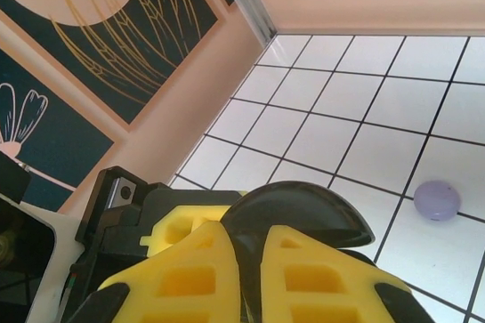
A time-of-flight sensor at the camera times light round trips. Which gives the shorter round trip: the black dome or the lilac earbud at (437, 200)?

the black dome

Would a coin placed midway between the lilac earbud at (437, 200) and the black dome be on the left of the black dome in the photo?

no

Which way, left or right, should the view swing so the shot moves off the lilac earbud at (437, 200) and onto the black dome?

left

